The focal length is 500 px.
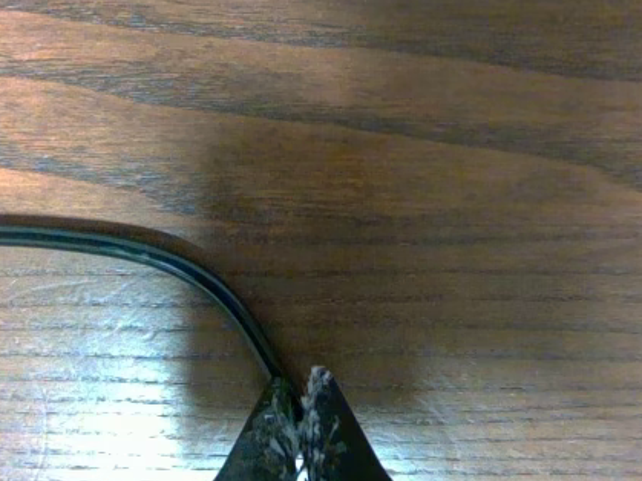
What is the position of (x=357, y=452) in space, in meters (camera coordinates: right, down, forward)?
(0.005, 0.029, 0.068)

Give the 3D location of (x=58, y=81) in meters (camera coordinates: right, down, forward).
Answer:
(-0.051, -0.031, 0.093)

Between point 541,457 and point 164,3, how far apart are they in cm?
11.6

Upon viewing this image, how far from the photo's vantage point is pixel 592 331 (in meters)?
0.100

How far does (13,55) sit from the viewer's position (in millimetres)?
93

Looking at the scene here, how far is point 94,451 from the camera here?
0.102 m

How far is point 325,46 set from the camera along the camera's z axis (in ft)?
0.307

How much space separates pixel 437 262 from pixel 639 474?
60mm

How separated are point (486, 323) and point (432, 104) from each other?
44mm

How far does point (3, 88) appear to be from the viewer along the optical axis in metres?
0.093

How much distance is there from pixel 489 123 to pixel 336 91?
1.16 inches

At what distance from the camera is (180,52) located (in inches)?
3.67

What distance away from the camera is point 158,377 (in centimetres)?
10.0

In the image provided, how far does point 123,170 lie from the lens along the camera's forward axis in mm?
95

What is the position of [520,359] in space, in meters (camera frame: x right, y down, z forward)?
(0.039, 0.024, 0.101)

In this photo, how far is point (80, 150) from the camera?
0.095 m

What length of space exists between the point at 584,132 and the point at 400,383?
5.9 centimetres

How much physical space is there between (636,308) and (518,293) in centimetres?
2.3
